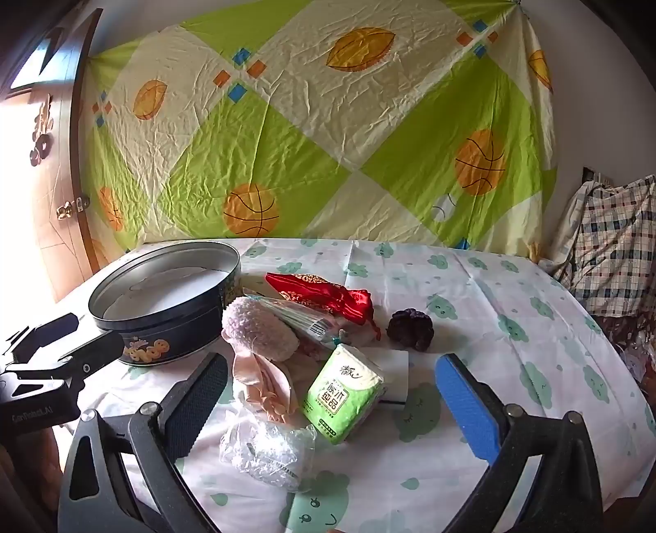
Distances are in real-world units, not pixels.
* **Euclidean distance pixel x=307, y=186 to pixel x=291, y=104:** 19.2 centimeters
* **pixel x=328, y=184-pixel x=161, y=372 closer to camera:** Pixel x=161, y=372
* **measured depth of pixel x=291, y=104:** 42.8 centimeters
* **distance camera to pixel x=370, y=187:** 52.6 centimeters
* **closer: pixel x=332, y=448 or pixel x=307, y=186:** Pixel x=332, y=448
